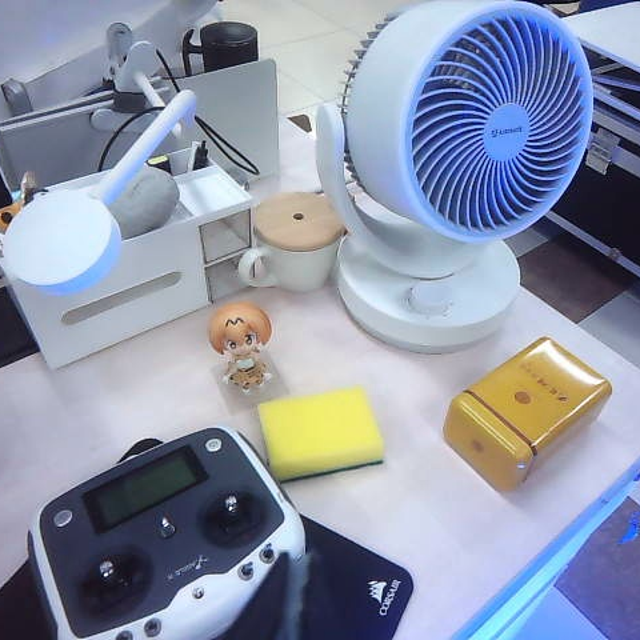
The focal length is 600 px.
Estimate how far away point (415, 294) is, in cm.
62.6
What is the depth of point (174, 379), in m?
0.604
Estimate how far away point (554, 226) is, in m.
2.191
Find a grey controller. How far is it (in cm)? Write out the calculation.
Pixel: (166, 540)
Edge pixels: (30, 534), (304, 534)
Size in pixels = 304 - 30 = 274 px
True size ≈ 19.8 cm
Depth = focal length × true size / size in pixels = 600 × 19.8 / 274 = 43.4 cm
